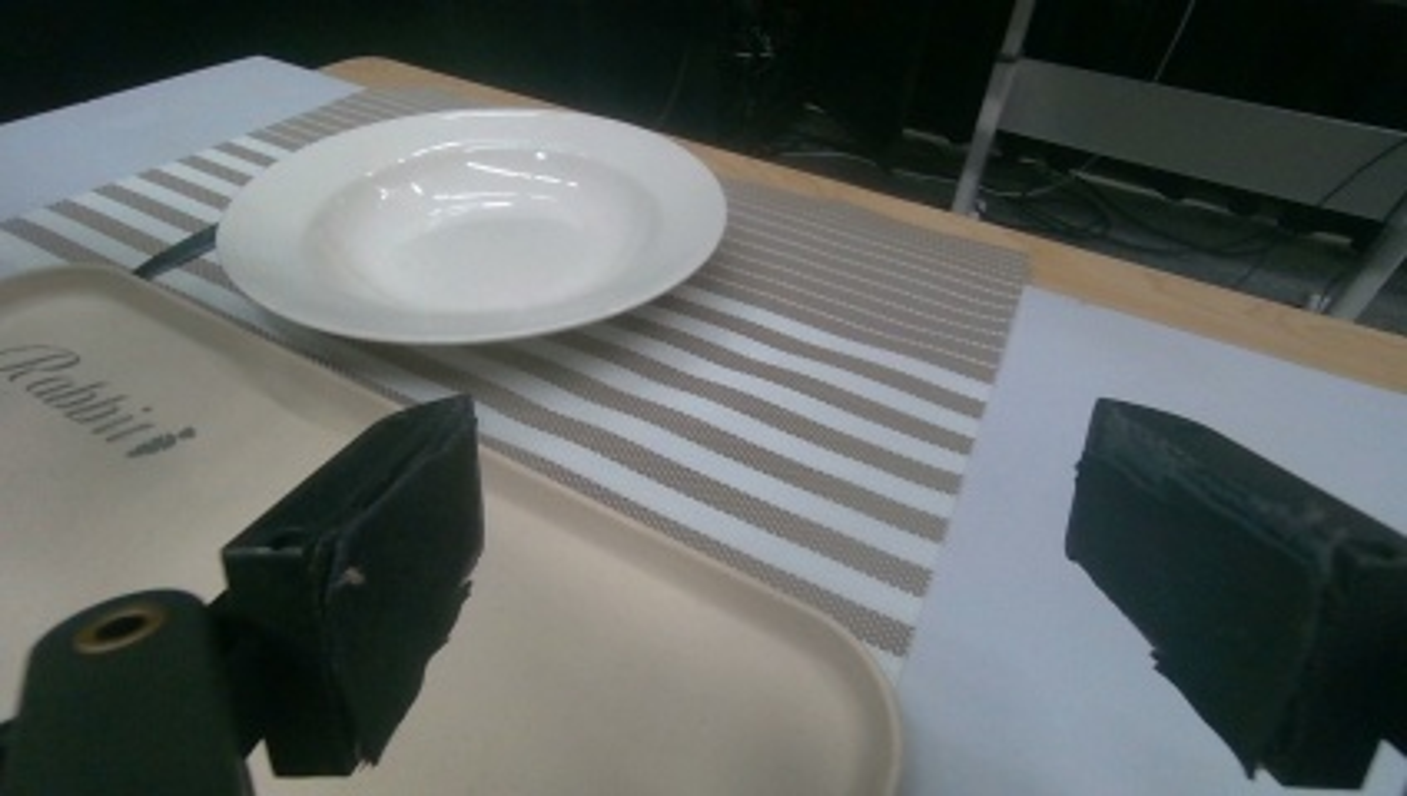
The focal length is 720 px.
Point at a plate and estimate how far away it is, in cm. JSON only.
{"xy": [466, 223], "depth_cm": 35.6}
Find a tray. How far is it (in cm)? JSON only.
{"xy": [638, 674], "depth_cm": 19.3}
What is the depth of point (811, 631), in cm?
19.7
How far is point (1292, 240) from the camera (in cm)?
174.3
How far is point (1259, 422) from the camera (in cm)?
28.7
